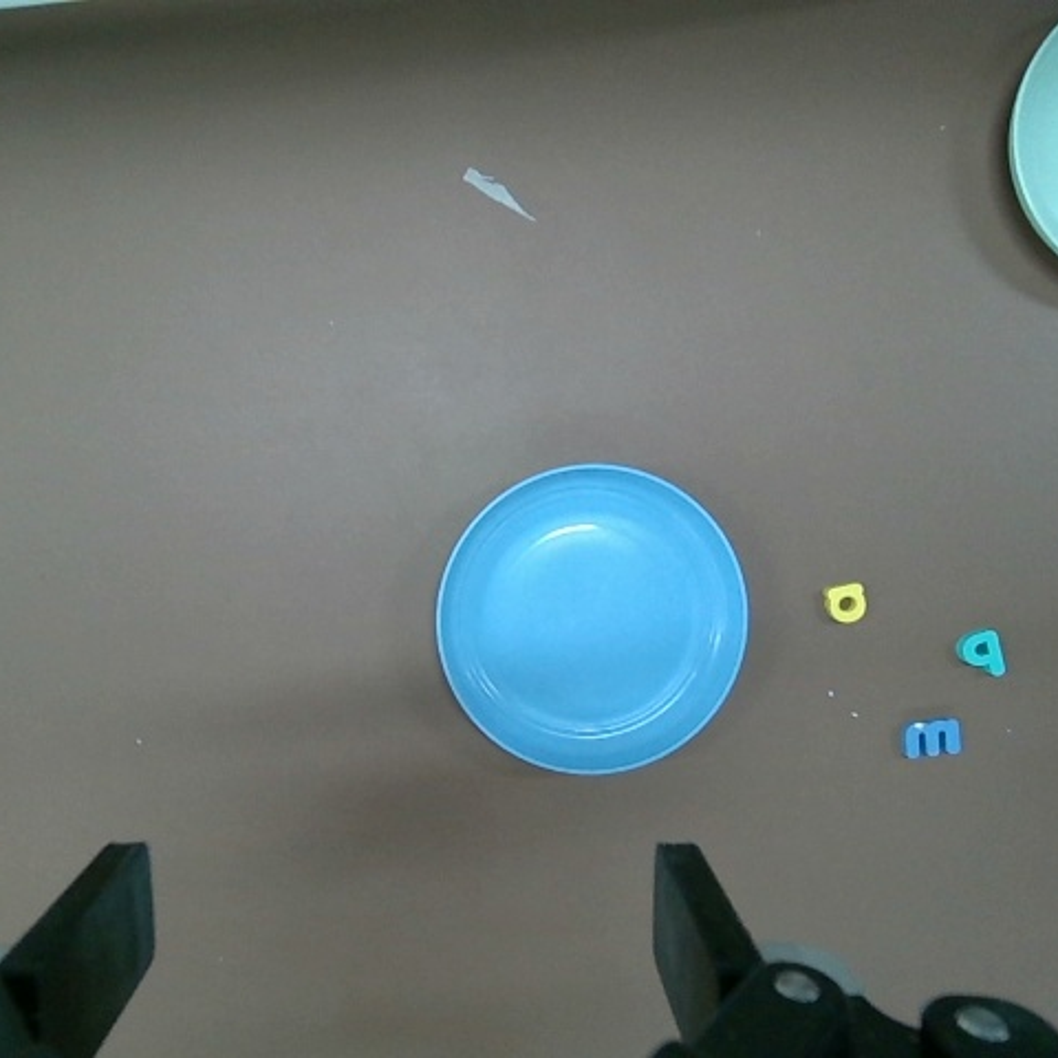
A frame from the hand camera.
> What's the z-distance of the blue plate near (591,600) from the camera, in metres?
0.557
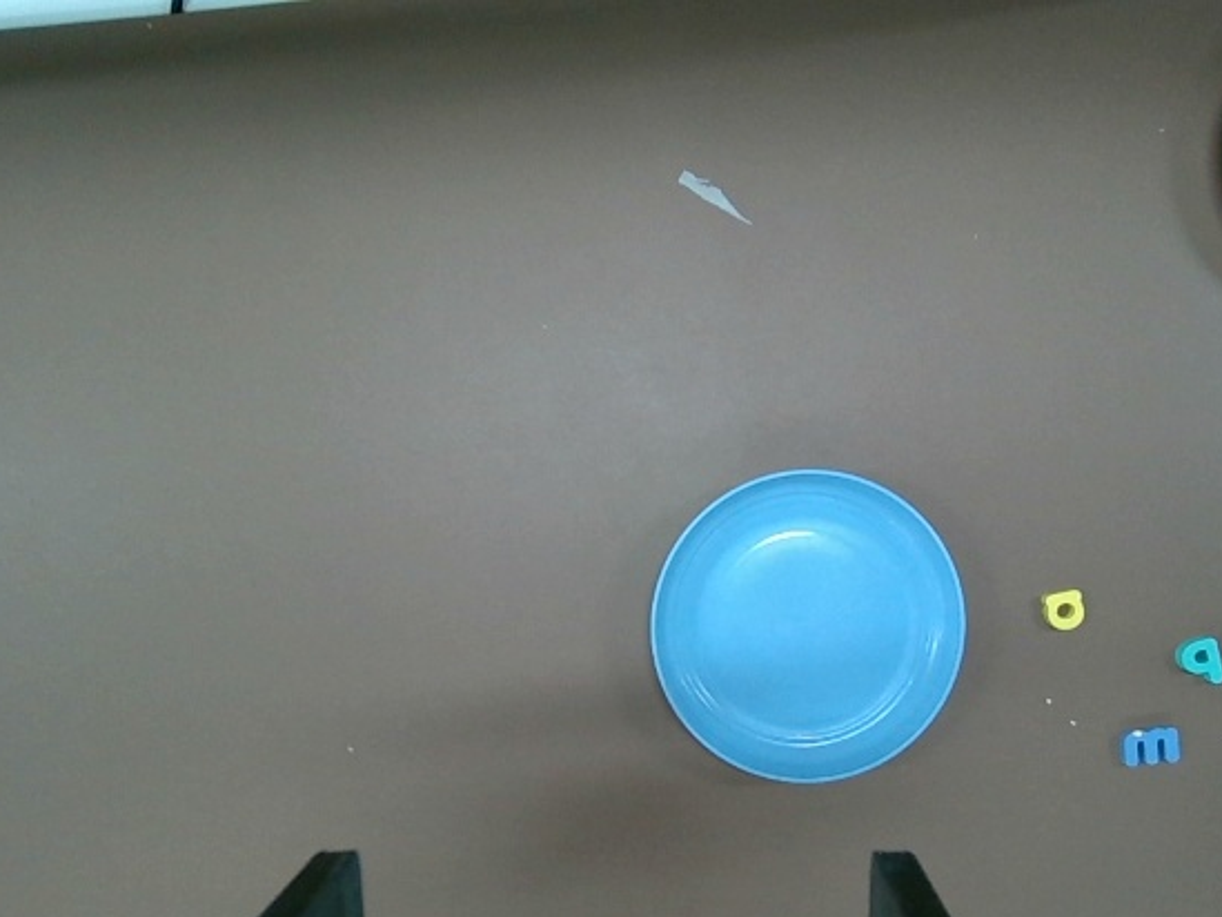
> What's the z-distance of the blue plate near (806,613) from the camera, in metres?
0.558
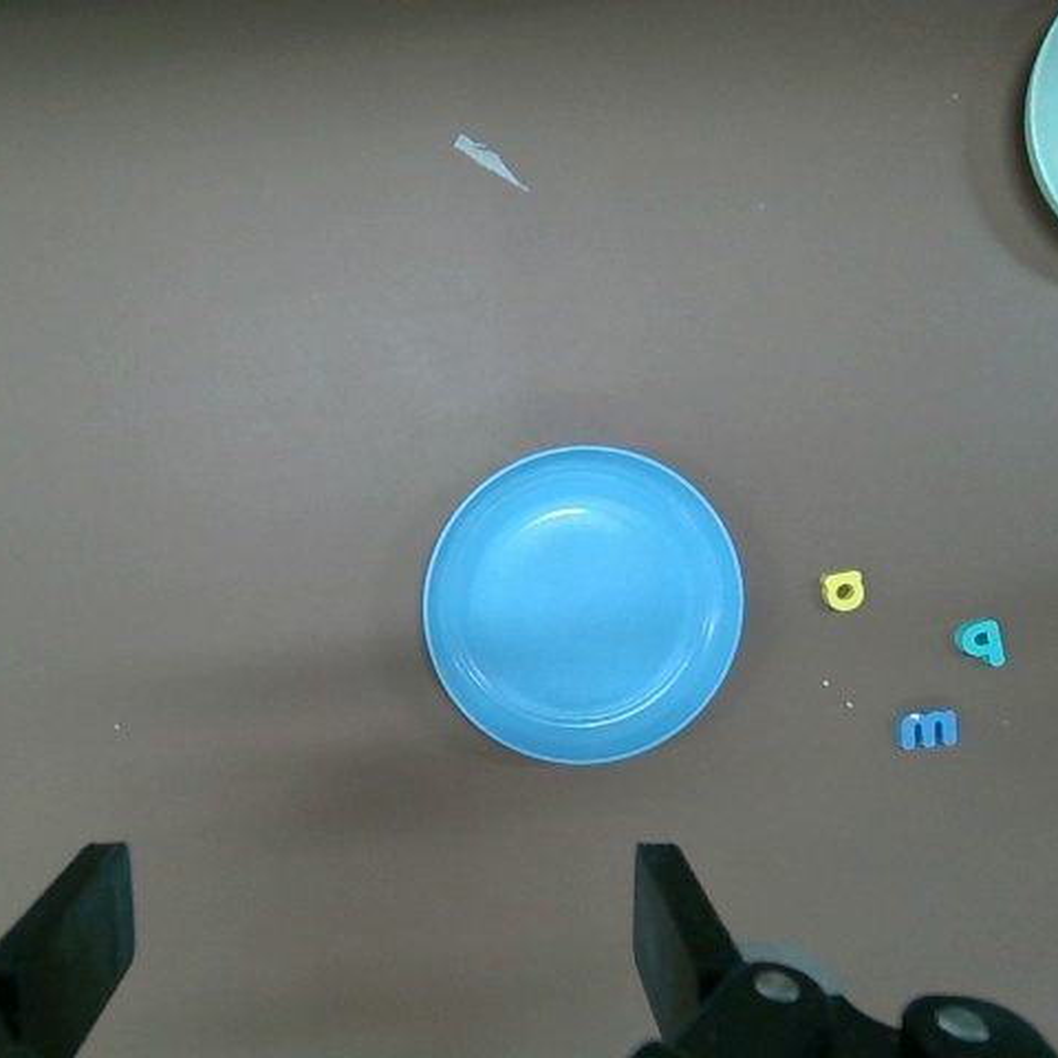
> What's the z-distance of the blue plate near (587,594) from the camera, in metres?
0.542
